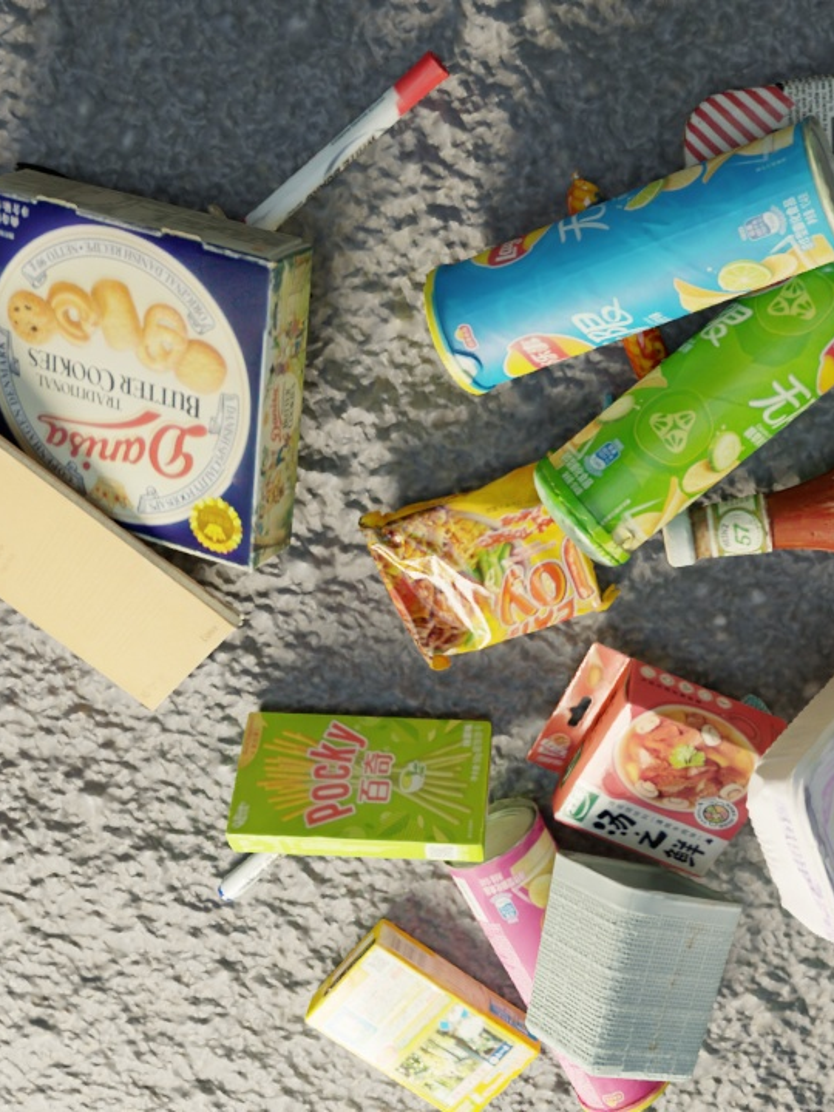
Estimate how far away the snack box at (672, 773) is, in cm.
85.4
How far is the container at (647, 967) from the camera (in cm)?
84.2
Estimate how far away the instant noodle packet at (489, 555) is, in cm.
83.0
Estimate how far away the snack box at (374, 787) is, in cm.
87.2
